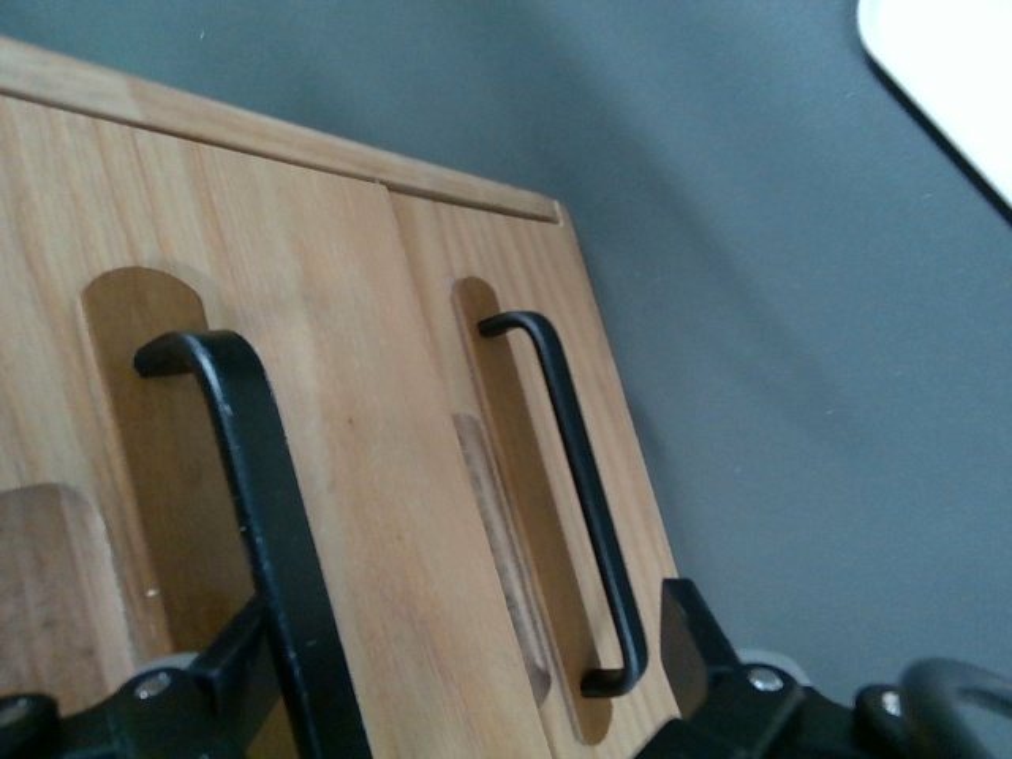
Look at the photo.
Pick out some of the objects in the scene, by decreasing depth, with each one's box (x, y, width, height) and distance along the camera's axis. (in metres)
white rectangular object: [857, 0, 155, 206]; 0.271 m
wooden cabinet: [0, 41, 675, 718]; 0.218 m

